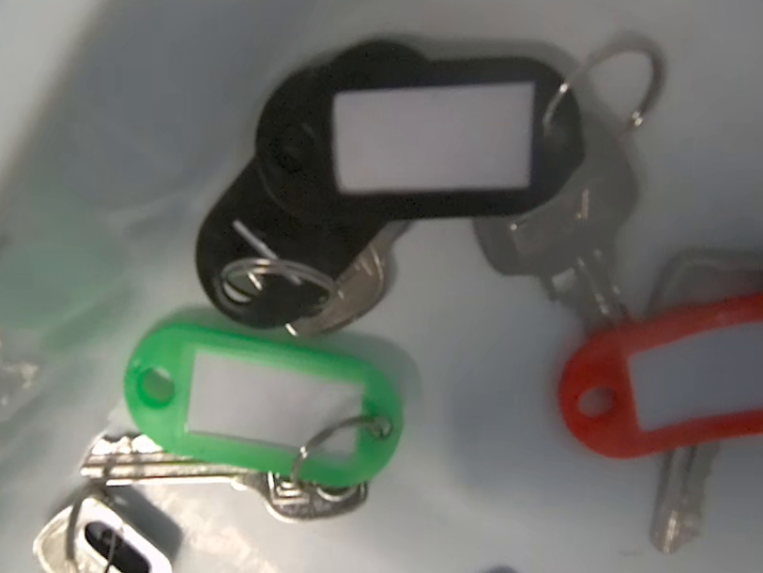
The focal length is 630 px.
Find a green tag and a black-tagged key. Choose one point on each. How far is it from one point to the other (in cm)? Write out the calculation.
Green tag: at (231, 396), depth: about 10.9 cm
Black-tagged key: at (393, 134), depth: about 9.4 cm
Gap across the image: about 4.6 cm
Depth gap = 10.9 - 9.4 = 1.5 cm
Total distance = sqrt(gap across the image^2 + depth gap^2) = sqrt(4.6^2 + 1.5^2) = 4.8 cm
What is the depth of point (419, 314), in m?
0.108
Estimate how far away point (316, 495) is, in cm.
11.8
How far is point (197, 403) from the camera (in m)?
0.110
